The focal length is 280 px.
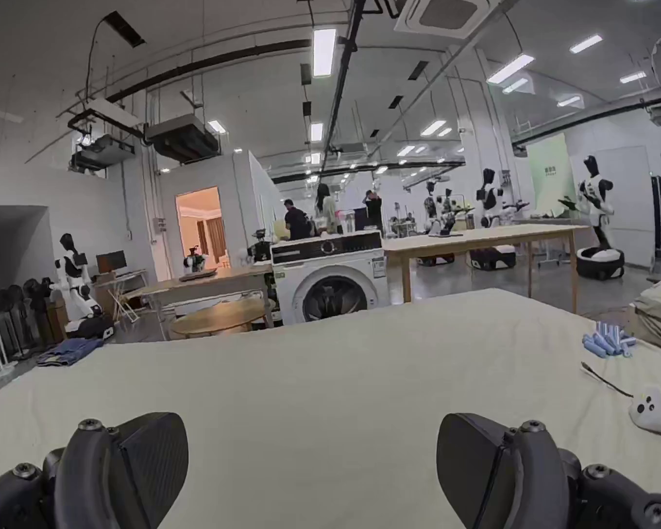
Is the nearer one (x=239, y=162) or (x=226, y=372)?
(x=226, y=372)

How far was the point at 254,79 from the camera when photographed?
5925 millimetres

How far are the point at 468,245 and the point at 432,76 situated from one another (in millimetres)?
7836

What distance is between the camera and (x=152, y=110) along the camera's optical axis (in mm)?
4957

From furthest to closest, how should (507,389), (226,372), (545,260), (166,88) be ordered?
1. (166,88)
2. (545,260)
3. (226,372)
4. (507,389)

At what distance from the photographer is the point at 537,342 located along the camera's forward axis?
52.5 centimetres

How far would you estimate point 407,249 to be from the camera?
141.3 centimetres

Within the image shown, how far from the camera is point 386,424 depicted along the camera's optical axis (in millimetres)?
380

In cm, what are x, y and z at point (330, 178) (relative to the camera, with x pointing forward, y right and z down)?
(803.9, 0.6, -258.7)

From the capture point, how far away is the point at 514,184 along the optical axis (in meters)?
5.478

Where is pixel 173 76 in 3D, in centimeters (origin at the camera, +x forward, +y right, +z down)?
(302.3, -222.2, -284.2)

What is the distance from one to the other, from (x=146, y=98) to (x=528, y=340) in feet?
23.815

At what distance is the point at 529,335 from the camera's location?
0.569m

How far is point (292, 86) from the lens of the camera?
669.8 cm

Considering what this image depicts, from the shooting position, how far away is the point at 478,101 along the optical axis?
211.47 inches

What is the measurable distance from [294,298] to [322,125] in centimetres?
638.8

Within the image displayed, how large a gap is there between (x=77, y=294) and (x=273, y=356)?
12.079 ft

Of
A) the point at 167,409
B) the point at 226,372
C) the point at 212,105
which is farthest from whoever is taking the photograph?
the point at 212,105

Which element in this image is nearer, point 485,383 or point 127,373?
point 485,383

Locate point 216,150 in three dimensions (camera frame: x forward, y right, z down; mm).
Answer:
(5723, -2583, -2681)

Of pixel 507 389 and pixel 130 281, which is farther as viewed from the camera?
pixel 130 281

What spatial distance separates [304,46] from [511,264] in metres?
4.341

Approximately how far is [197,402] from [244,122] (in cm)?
904.7
